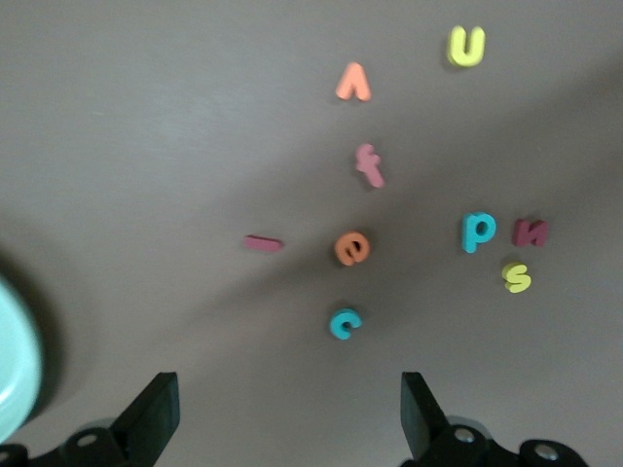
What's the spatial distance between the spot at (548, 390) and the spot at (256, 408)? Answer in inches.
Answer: 10.8 in
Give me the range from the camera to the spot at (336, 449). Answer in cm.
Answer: 35.0 cm
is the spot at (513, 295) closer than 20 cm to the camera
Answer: No
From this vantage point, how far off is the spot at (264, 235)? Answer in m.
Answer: 0.294 m
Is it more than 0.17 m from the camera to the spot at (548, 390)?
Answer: Yes
